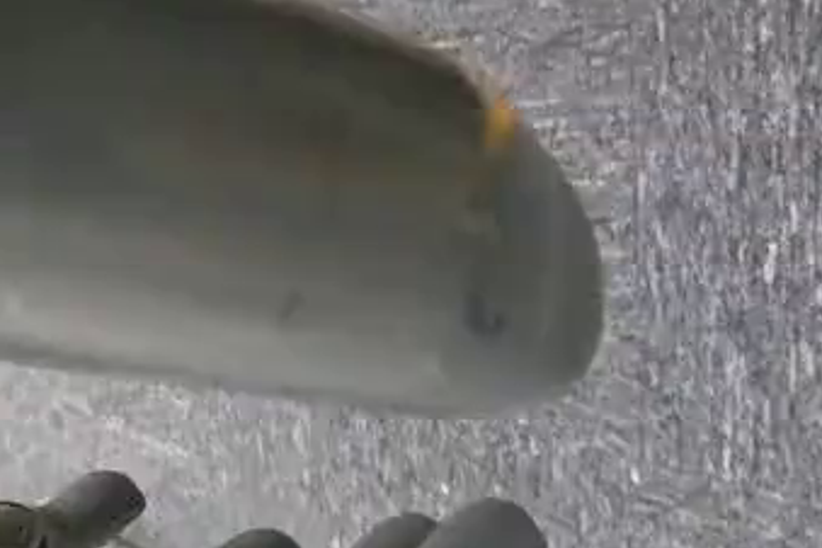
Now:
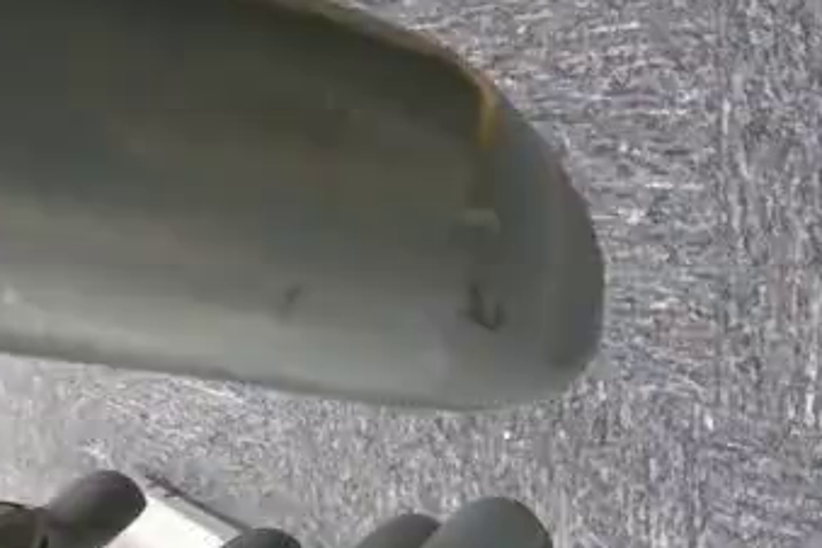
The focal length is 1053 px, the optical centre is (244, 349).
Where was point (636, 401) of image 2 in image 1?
[566, 456]
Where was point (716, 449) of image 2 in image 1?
[642, 503]
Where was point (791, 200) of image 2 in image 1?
[704, 267]
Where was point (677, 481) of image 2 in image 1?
[607, 533]
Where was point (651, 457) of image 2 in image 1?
[581, 510]
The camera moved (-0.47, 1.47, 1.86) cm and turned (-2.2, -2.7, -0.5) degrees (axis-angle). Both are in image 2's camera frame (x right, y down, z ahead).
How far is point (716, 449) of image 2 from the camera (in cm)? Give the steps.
In image 1: (642, 503)
Lens distortion: small
Corrected for the turn = (642, 503) rotated by (2.2, 2.7, 0.5) degrees = (696, 468)
Shift in x = 696 - 716 = -20 px
Pixels from centre = 696 - 244 = 452 px
Depth = (focal length * move right - pixels from centre * move ahead) / shift = (1053 * (-0.47) - 452 * 1.86) / (-20) = (-494.91 - 840.72) / (-20) = -1335.63 / (-20) = 66.8 cm
